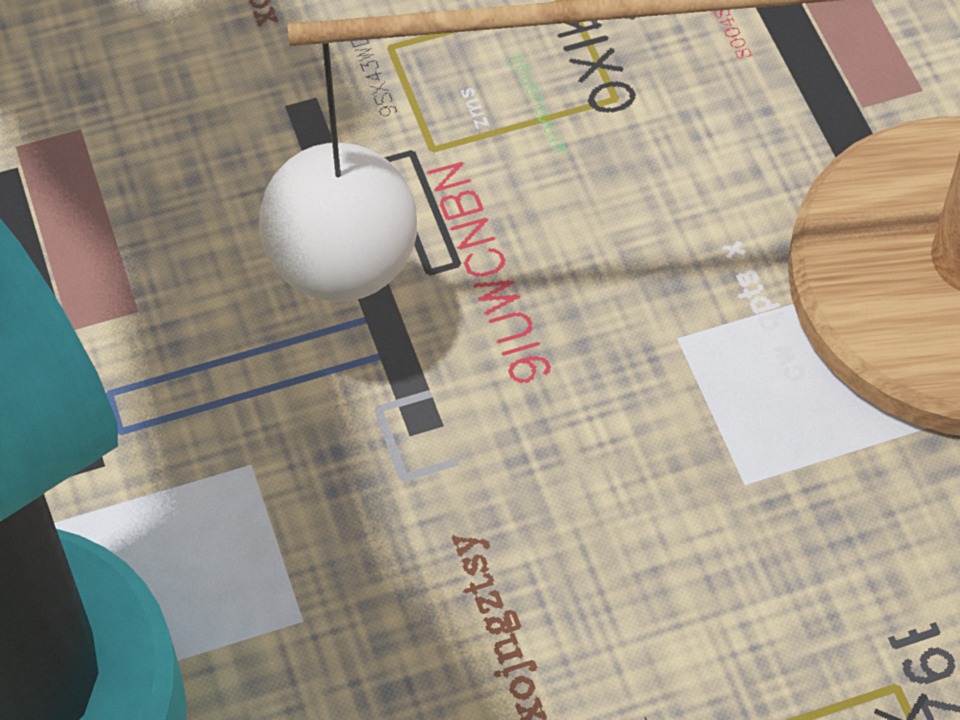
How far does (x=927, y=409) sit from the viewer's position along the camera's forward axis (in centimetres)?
58.8

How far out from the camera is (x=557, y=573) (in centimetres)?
57.6

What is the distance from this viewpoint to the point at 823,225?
0.616m

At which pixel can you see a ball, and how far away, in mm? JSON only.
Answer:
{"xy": [338, 222], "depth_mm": 546}

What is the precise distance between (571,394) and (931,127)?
13.1 centimetres

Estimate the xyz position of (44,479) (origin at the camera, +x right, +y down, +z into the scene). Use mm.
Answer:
(-81, 22, 418)

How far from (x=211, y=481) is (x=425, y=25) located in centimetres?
15.0

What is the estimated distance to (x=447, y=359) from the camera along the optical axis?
0.610 metres

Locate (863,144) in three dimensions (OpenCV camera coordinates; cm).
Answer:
(10.8, -6.1, 63.1)

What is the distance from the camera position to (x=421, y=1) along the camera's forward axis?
0.677 meters

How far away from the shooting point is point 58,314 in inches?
15.79

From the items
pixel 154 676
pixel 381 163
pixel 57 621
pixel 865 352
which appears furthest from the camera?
pixel 865 352

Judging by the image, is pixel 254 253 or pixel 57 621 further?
pixel 254 253

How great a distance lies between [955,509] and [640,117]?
0.494 feet

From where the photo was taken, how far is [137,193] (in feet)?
2.100

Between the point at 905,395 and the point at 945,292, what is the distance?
1.34 inches

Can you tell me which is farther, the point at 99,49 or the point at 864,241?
the point at 99,49

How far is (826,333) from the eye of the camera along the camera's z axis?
0.600 m
